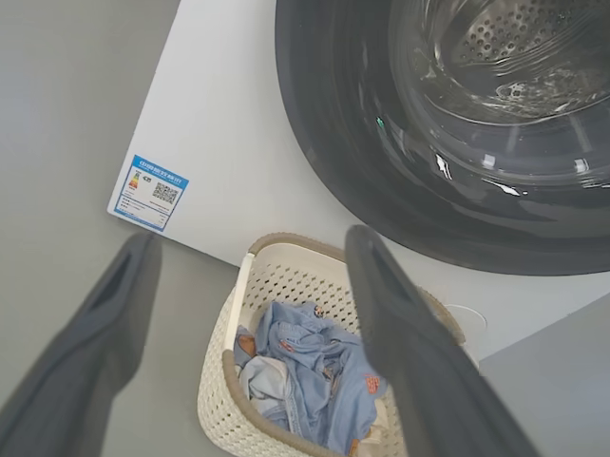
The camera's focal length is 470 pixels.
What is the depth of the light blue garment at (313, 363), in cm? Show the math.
Actual size ≈ 16.1 cm
Edge pixels: (277, 302), (357, 438)
Size in the image = sqrt((357 - 277)^2 + (438 - 302)^2) = 158 px
Depth = focal length * actual size / size in the image = 470 * 16.1 / 158 = 47.9 cm
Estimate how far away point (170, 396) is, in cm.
47.0
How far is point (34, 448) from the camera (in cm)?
6.3
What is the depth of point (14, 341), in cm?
43.7
